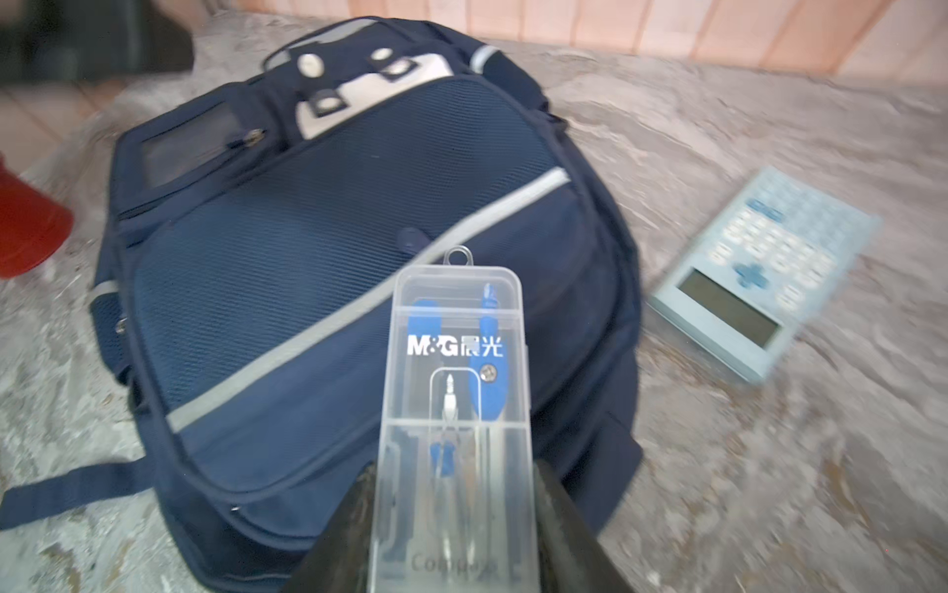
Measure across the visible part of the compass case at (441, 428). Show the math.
True size ≈ 3.7 cm
Opposite edges: (382, 428), (530, 428)
Size in pixels = 530 - 382 = 148 px
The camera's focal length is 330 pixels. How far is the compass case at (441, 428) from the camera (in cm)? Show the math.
Depth = focal length · true size / size in pixels = 330 · 3.7 / 148 = 8.2 cm
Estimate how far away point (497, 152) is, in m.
0.192
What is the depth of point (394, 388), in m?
0.088
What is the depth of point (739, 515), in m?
0.187
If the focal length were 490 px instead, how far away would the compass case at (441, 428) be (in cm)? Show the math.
Depth = focal length · true size / size in pixels = 490 · 3.7 / 148 = 12.2 cm
